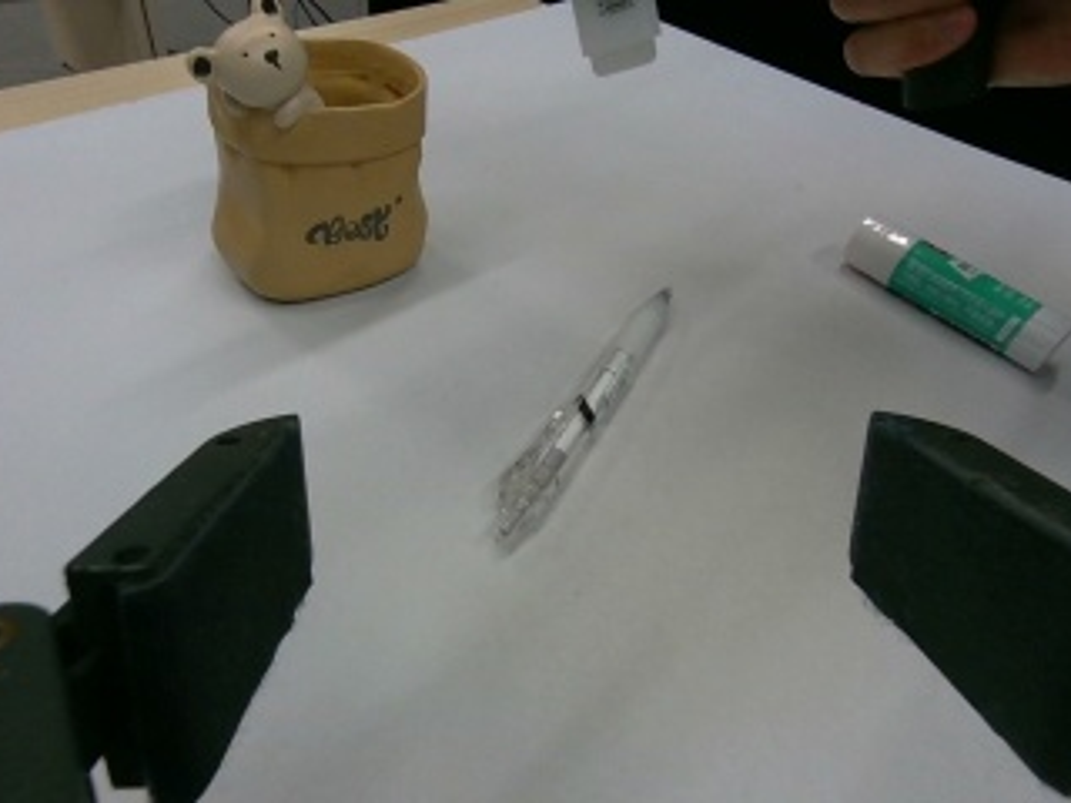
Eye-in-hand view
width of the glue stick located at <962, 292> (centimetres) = 2.6
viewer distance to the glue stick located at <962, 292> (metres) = 0.310
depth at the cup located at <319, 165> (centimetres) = 24.9
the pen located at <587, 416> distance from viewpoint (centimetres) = 25.0
